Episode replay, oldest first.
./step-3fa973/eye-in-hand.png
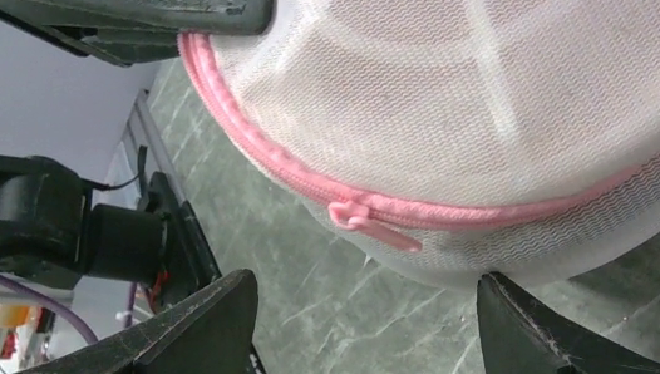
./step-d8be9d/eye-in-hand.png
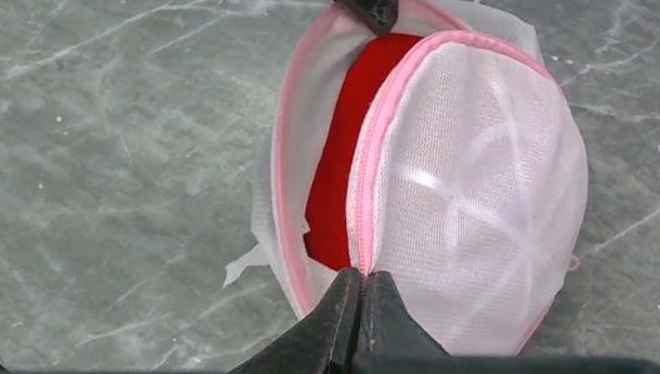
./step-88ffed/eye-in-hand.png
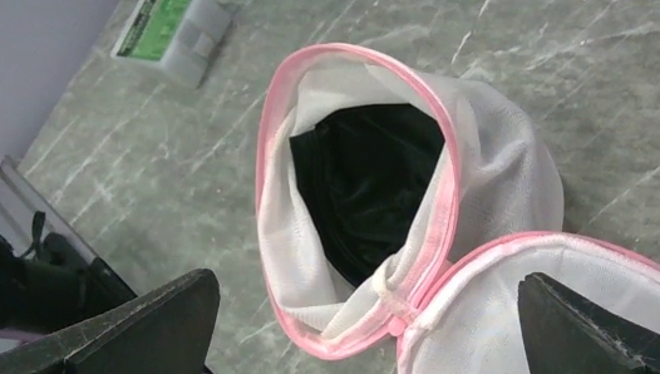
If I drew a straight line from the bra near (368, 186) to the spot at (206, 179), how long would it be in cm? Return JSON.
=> {"answer_cm": 20.7}
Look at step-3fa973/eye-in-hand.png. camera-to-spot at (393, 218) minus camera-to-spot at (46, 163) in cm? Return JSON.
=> {"answer_cm": -31.0}
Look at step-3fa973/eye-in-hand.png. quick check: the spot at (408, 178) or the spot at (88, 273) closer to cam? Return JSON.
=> {"answer": "spot at (408, 178)"}
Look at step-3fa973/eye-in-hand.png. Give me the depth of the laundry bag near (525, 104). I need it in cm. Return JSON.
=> {"answer_cm": 11.2}
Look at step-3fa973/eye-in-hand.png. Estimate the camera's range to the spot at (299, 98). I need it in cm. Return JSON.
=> {"answer_cm": 13.6}
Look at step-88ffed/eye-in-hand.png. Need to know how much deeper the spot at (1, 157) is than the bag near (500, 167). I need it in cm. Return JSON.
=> {"answer_cm": 47.4}
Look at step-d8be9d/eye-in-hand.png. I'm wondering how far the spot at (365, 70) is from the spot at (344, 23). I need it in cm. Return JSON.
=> {"answer_cm": 2.3}
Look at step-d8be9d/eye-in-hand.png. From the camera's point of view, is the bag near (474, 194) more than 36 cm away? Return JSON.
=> {"answer": false}
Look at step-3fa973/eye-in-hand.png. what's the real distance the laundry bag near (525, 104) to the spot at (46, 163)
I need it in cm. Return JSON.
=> {"answer_cm": 41.3}
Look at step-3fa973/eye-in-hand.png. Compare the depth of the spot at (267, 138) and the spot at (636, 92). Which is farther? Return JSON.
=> {"answer": "spot at (267, 138)"}
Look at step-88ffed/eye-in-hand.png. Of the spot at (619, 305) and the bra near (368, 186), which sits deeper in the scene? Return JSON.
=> {"answer": "bra near (368, 186)"}
